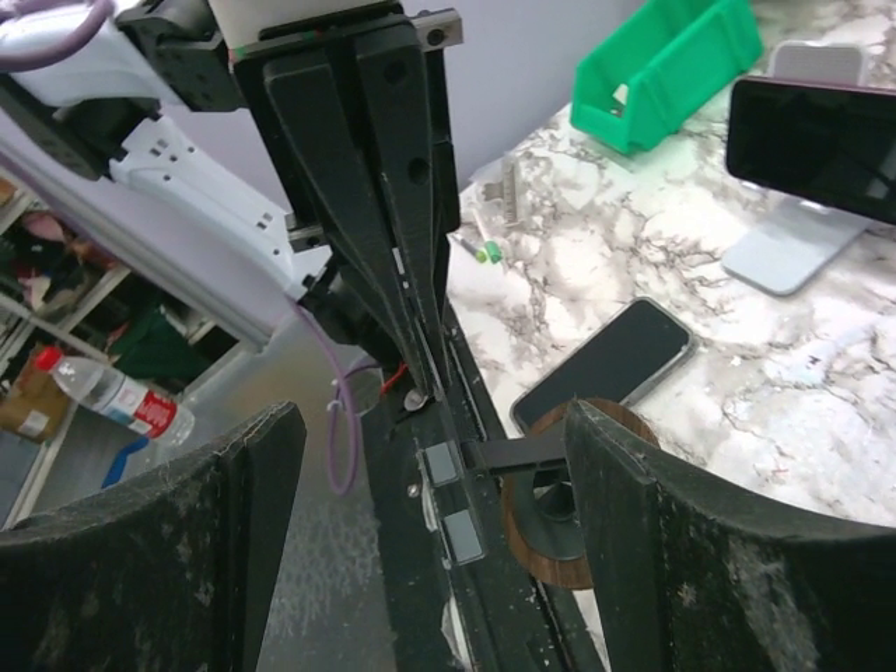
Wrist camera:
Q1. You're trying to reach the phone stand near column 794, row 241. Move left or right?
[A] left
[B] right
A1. [B] right

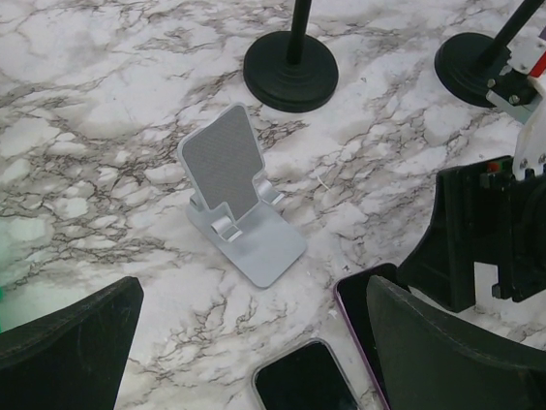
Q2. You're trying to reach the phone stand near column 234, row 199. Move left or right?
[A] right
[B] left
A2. [B] left

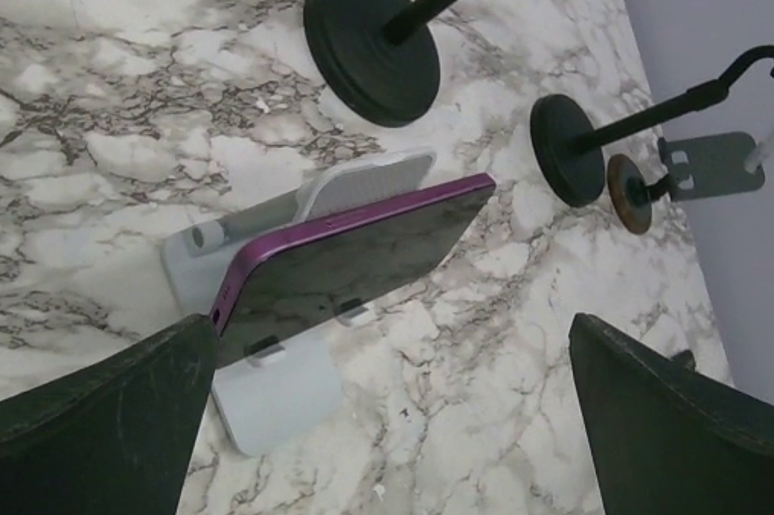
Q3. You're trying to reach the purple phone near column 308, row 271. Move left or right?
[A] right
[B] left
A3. [B] left

